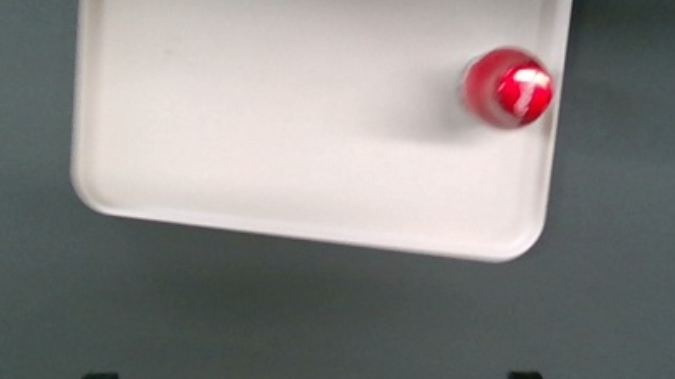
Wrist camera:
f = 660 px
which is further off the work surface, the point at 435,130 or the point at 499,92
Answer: The point at 499,92.
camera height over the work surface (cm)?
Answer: 50.5 centimeters.
